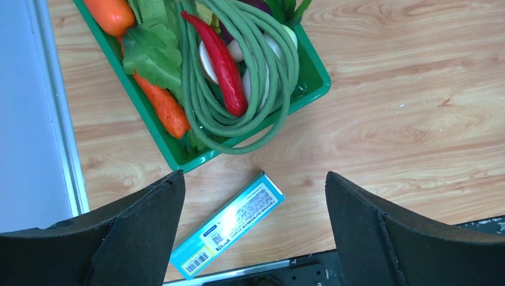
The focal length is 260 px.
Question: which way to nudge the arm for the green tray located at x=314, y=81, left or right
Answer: That's right.

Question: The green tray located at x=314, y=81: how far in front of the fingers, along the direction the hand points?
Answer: Around 220mm to go.

